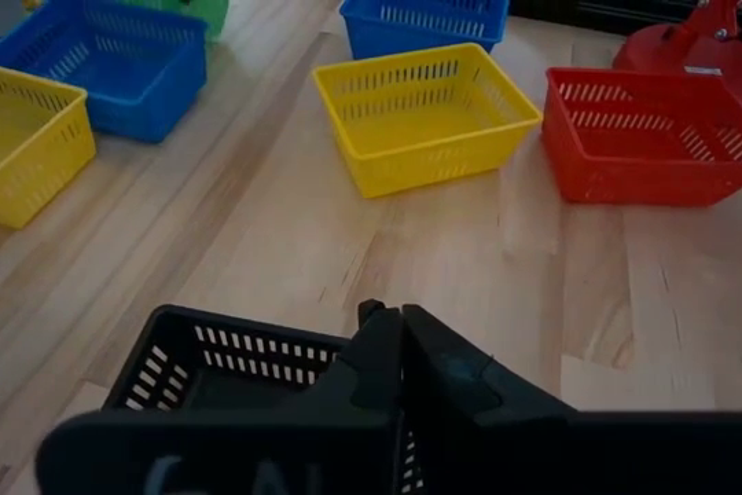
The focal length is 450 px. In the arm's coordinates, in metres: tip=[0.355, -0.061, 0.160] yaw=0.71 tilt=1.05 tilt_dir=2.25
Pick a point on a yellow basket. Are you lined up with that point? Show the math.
Yellow basket: pixel (7, 129)
Spot straight below the gripper: (364, 488)
Gap right in the image ~ -0.314 m
Gap up in the image ~ 0.270 m
Image right, in the arm's axes = (cos(yaw), sin(yaw)) = (cos(0.71), sin(0.71)) = (0.758, 0.652)
Image up, in the arm's axes = (-sin(yaw), cos(yaw)) = (-0.652, 0.758)
Move = gap right * image right + gap up * image up = -0.314 * (0.758, 0.652) + 0.270 * (-0.652, 0.758) = (-0.414, 0.000) m
Goal = tip + move = (0.355, -0.061) + (-0.414, 0.000) = (-0.059, -0.061) m
Length of the move = sqrt((-0.414)**2 + 0.000**2) = 0.414 m
Lined up (within 0.02 m)? 0.414 >= 0.02, so no
